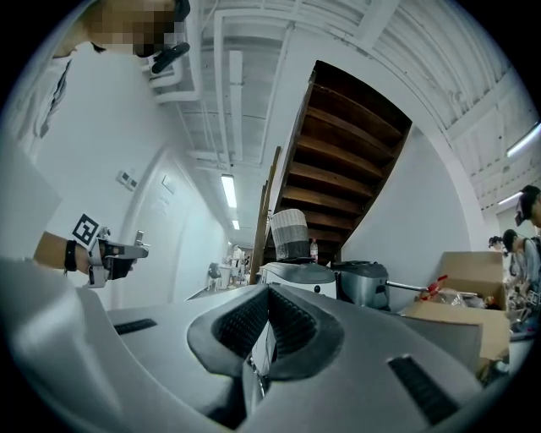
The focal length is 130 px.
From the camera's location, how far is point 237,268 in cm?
368.8

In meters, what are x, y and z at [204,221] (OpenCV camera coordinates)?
(-1.485, 0.015, 2.702)

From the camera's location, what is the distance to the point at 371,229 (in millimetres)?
1428

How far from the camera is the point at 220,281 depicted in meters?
3.568

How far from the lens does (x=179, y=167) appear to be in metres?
1.435

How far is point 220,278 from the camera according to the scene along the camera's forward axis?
11.775 ft

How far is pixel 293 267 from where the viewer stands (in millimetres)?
844

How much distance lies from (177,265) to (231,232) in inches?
95.99

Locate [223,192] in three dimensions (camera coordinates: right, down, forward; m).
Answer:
(-1.131, -0.676, 2.928)

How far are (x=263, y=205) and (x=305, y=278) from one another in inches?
56.55

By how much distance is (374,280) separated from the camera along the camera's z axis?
35.14 inches

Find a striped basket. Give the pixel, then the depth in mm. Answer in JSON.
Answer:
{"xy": [291, 233], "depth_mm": 1061}

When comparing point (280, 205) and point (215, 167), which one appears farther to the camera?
point (215, 167)

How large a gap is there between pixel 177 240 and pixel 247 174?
1623 mm

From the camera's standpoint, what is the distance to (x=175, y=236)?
1619 mm

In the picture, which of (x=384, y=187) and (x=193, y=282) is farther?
(x=193, y=282)

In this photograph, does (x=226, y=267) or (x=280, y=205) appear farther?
(x=226, y=267)

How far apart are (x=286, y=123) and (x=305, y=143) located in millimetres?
310

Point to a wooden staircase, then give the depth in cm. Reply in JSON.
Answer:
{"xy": [338, 143], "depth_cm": 109.0}
